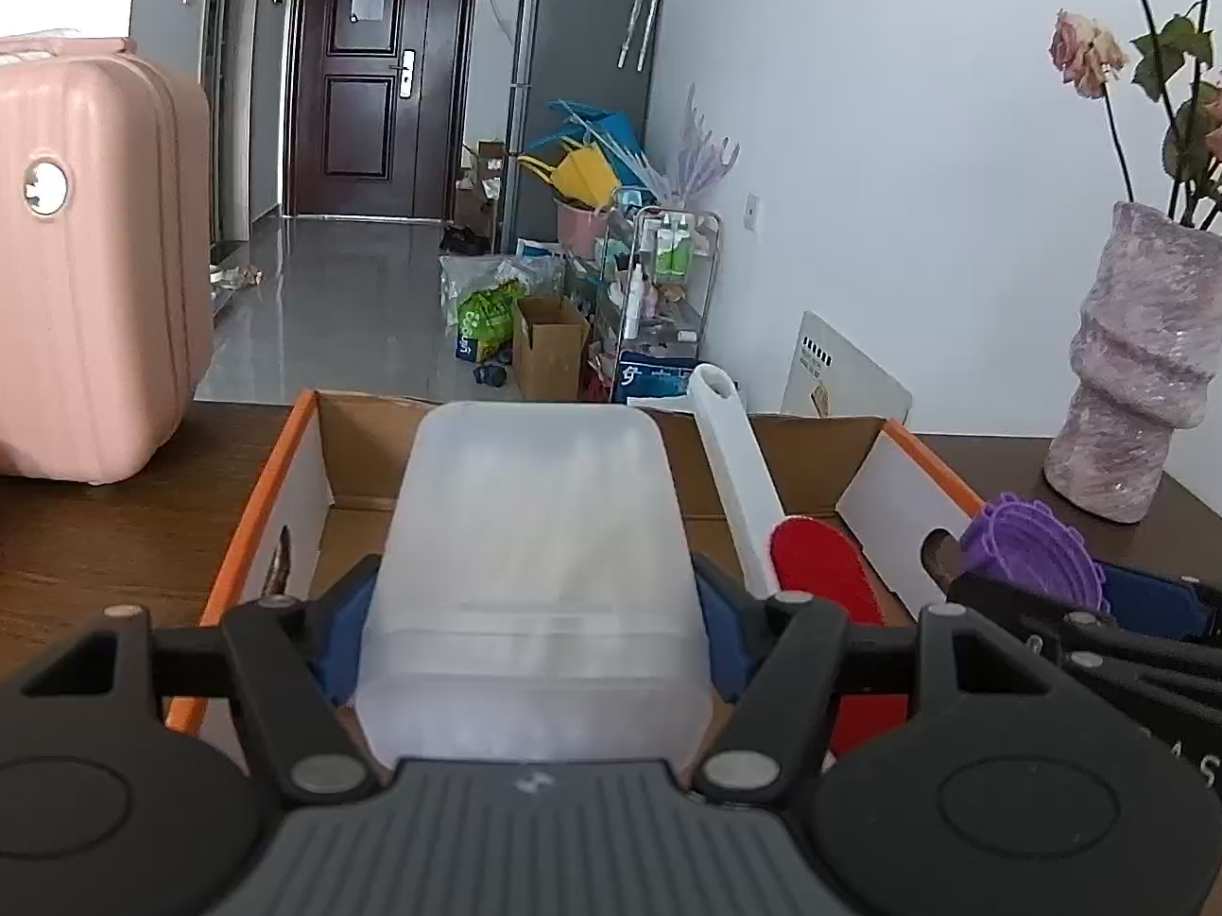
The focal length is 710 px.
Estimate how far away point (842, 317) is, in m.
1.298
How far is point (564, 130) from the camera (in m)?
2.537
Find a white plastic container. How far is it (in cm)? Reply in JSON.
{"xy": [535, 612], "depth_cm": 11.9}
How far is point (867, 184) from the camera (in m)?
1.210
